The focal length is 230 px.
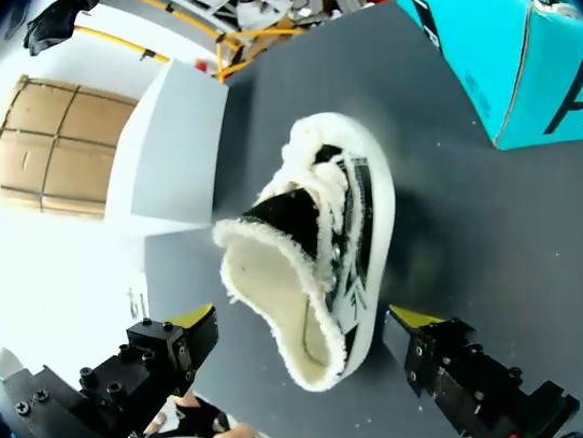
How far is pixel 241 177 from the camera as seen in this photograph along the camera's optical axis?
0.33 metres

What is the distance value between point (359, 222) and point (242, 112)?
1.000 feet

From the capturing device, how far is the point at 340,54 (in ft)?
0.83

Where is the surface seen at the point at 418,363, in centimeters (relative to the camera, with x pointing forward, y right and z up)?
(6.3, 4.8, -5.4)

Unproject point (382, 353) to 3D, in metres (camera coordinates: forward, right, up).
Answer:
(0.177, 0.085, -0.127)

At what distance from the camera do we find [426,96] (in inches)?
7.11

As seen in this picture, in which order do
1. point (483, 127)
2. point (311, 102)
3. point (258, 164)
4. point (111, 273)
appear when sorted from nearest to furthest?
1. point (483, 127)
2. point (311, 102)
3. point (258, 164)
4. point (111, 273)

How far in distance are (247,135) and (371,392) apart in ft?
1.25

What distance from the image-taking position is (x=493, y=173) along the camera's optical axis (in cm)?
13.8

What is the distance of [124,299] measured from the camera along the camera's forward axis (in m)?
1.10

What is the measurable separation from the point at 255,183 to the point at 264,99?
14.4 cm

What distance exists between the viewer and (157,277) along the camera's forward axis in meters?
0.51

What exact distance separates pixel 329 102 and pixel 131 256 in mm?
1468

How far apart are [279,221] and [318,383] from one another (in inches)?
5.93

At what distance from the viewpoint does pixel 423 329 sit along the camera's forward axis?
7.1cm

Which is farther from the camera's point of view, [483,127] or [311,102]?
[311,102]

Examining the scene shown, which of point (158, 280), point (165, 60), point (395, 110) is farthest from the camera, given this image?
point (165, 60)

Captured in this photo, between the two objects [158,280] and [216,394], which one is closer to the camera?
[216,394]

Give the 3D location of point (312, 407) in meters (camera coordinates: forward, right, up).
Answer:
(0.209, 0.023, -0.230)

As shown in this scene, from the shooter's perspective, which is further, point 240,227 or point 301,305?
point 301,305

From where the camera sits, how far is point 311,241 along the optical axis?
0.12 meters

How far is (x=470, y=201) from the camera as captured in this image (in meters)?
0.15

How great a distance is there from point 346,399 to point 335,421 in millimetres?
43
